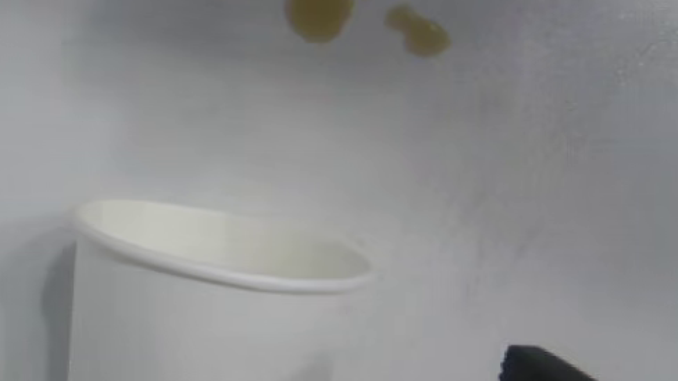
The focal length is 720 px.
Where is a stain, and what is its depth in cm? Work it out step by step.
Pixel: (428, 39)
Endpoints: (394, 8), (440, 53)
Span in pixels = sqrt((440 - 394)^2 + (53 - 8)^2) = 64 px
True span ≈ 1.8 cm
Depth = focal length * true span / span in pixels = 720 * 1.8 / 64 = 20.2 cm
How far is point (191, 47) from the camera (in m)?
0.20
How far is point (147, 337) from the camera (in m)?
0.14
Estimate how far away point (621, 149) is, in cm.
20.8
